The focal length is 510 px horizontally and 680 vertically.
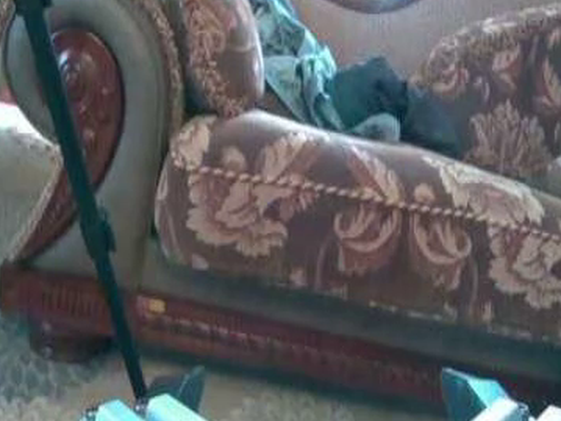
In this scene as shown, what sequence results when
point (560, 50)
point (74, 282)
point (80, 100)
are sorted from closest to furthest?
point (80, 100)
point (74, 282)
point (560, 50)

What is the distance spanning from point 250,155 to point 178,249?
0.631ft

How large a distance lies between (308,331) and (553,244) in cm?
53.2

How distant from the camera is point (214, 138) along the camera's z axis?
98.4cm

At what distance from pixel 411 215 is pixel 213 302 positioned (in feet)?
1.426

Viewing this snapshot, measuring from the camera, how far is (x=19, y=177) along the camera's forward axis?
69.17 inches

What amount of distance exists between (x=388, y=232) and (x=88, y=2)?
649 mm

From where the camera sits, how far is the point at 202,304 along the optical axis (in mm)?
1086

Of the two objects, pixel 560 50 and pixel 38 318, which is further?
pixel 560 50

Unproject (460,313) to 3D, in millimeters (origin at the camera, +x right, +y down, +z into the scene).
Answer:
(366, 157, 1021)

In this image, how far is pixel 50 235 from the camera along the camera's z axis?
1.025m

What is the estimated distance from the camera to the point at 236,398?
1147 millimetres

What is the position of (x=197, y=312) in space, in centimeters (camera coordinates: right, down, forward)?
(-17.4, 16.1, 108.1)

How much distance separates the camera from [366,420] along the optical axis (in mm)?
1188

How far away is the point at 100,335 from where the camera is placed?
113.7 cm

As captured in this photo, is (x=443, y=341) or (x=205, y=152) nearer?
(x=205, y=152)

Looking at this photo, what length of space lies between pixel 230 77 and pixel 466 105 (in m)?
0.867

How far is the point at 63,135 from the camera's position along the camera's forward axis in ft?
1.845

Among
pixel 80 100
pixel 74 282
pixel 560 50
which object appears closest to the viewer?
pixel 80 100

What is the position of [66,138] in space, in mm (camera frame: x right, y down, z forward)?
(-234, -59, 566)

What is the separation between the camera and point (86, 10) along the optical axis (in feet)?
3.104

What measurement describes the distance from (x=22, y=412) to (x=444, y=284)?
0.838 meters

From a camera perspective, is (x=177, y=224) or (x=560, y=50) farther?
(x=560, y=50)
